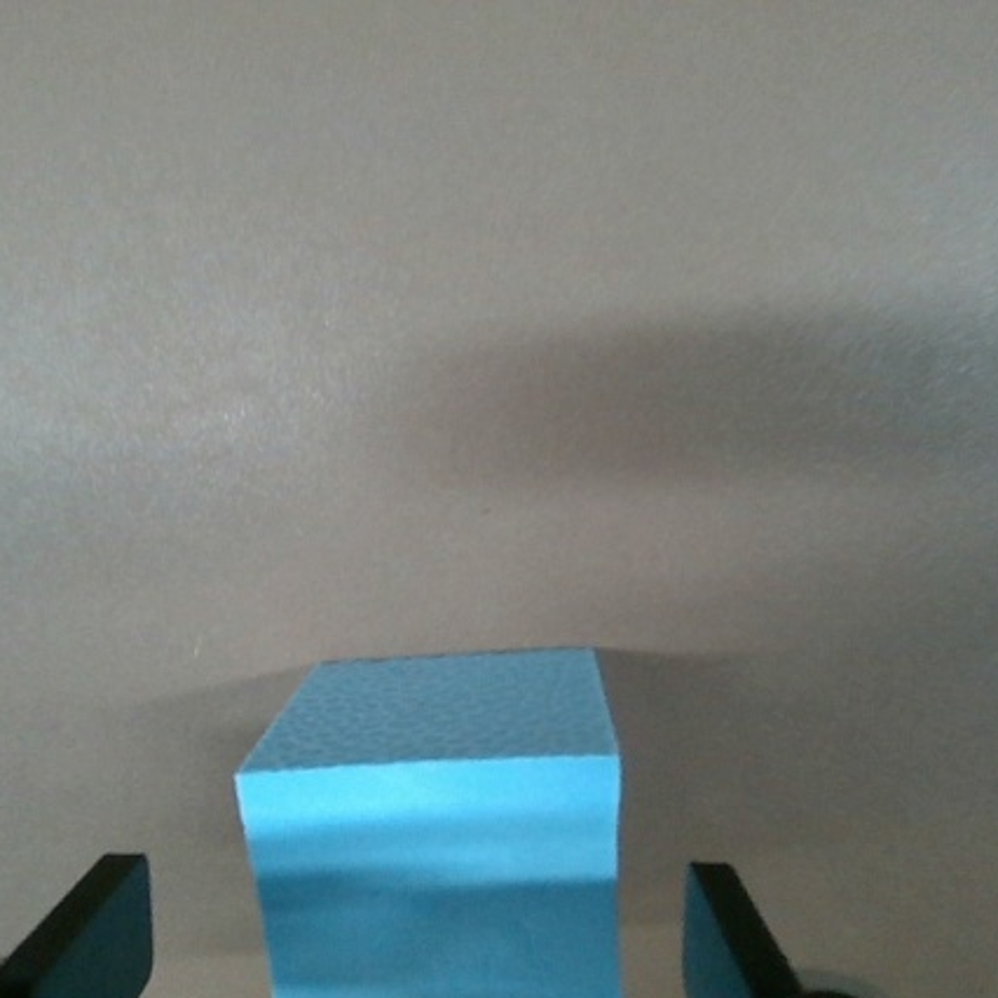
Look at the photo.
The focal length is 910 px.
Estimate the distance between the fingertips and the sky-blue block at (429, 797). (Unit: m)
Approx. 0.045m.
